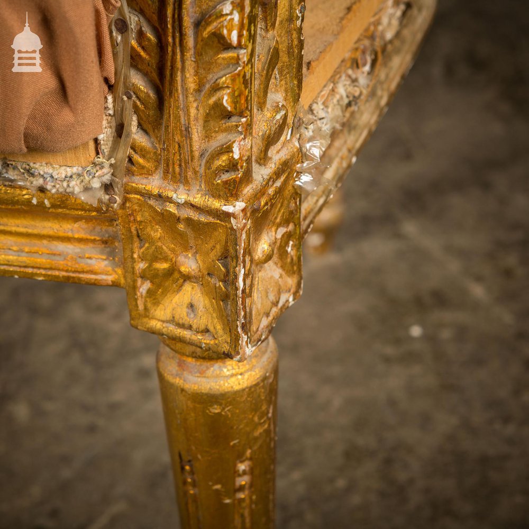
distant one of the spot at pixel (175,371), the spot at pixel (284,75)	spot at pixel (175,371)
the carved corner block located at (213,267) depth estimate (mm)	438
the spot at pixel (32,158) depth value (mm)	456
